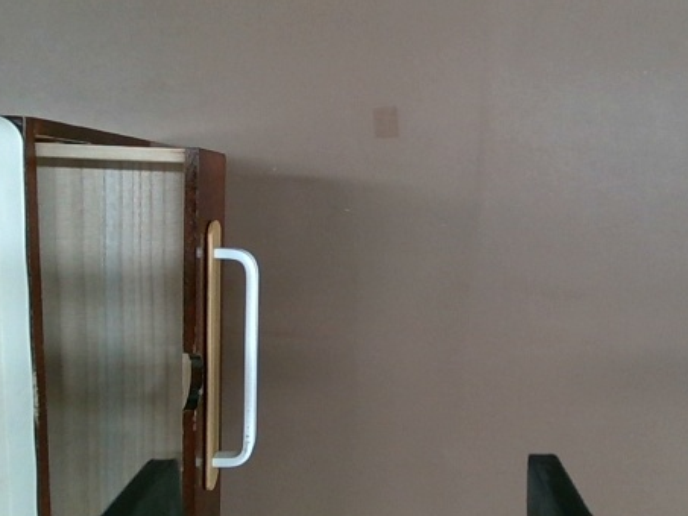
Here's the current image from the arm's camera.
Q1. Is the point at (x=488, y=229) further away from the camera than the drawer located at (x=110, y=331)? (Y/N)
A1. Y

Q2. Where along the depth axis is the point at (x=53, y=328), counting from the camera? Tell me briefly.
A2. 453 mm, roughly.

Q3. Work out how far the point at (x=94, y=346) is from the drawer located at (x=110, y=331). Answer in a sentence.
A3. That's roughly 16 mm.

